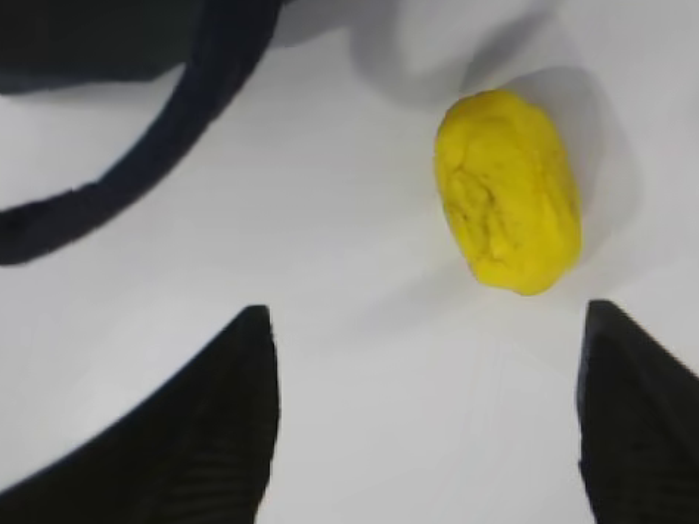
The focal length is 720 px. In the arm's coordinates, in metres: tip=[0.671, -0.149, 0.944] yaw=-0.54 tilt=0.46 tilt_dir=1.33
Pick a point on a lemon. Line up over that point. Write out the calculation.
Lemon: pixel (510, 189)
Going straight down, the gripper lands at: (468, 279)
Error right in the picture ≈ 0.015 m
Error up in the picture ≈ 0.030 m
Picture right, in the arm's axes = (cos(yaw), sin(yaw)) = (cos(-0.54), sin(-0.54)) = (0.858, -0.514)
Picture up, in the arm's axes = (-sin(yaw), cos(yaw)) = (0.514, 0.858)
Move = error right · picture right + error up · picture up = 0.015 · (0.858, -0.514) + 0.030 · (0.514, 0.858) = (0.028, 0.018) m
Target = tip + move = (0.671, -0.149) + (0.028, 0.018) = (0.699, -0.131) m
Distance to move = √(0.028² + 0.018²) = 0.033 m
Already lined up (within 0.02 m)? 0.033 ≥ 0.02, so no
